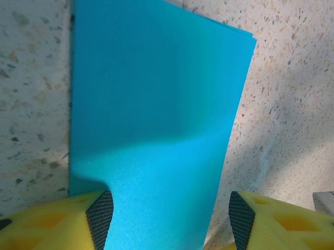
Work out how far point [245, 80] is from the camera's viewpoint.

122 millimeters

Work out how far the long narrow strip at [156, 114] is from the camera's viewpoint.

92 millimeters

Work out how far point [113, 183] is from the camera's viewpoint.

92 millimeters

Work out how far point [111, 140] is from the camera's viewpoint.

84 millimeters

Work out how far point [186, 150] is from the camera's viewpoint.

112 millimeters

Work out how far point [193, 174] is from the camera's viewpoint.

123 millimeters

